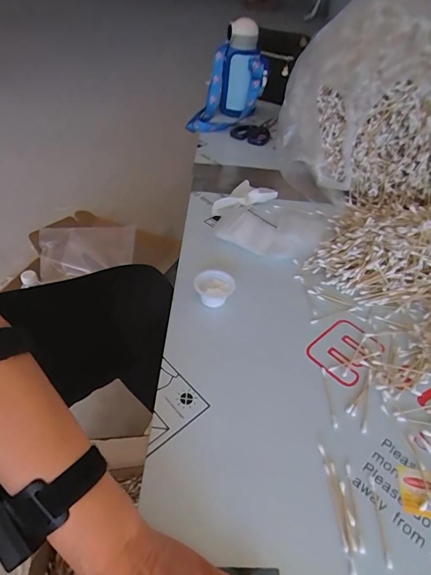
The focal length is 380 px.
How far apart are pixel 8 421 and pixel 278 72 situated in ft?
3.486

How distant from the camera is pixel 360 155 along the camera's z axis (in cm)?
65.4

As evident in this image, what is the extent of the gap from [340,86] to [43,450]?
2.290 ft

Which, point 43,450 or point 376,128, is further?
point 376,128

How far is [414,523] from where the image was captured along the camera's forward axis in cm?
34.4

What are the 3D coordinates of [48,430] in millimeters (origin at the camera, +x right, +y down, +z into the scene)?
(-118, 100, 266)

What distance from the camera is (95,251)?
1.051 m

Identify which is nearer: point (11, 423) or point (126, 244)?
point (11, 423)

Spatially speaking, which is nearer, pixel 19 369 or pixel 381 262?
pixel 19 369

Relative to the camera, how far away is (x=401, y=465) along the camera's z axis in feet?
1.246

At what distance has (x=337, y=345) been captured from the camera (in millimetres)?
481

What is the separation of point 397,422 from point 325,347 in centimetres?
11.2

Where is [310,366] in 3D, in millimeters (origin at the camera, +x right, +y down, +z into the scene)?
(114, 95, 457)

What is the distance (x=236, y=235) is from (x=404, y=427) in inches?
13.69

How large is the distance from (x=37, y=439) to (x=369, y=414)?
13.04 inches

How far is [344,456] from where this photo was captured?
379mm

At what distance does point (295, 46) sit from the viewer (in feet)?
3.109

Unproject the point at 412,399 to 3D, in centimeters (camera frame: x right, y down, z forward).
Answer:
(22.3, 12.7, 42.8)

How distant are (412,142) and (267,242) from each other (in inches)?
12.18

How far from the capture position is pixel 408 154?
2.194 ft

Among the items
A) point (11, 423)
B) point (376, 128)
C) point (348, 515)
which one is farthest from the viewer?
point (376, 128)

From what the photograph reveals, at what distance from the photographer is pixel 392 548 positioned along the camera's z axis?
329 mm

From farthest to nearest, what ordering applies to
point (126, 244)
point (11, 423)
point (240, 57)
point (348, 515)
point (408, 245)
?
point (126, 244) → point (240, 57) → point (408, 245) → point (348, 515) → point (11, 423)
